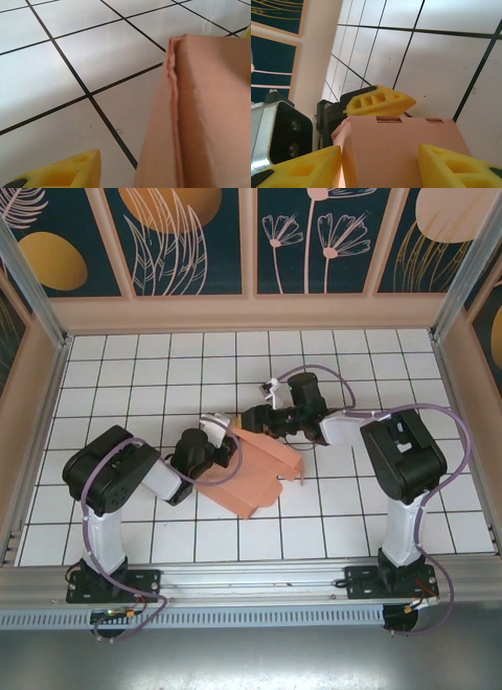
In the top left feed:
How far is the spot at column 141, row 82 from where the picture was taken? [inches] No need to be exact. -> 7 in.
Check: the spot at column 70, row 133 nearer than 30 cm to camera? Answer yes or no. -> Yes.
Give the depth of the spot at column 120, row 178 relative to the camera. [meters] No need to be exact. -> 0.12 m.
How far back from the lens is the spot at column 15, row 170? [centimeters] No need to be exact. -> 12 cm.
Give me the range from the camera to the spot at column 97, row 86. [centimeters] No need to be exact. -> 17 cm.
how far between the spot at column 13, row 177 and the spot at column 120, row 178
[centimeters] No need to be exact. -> 7 cm.
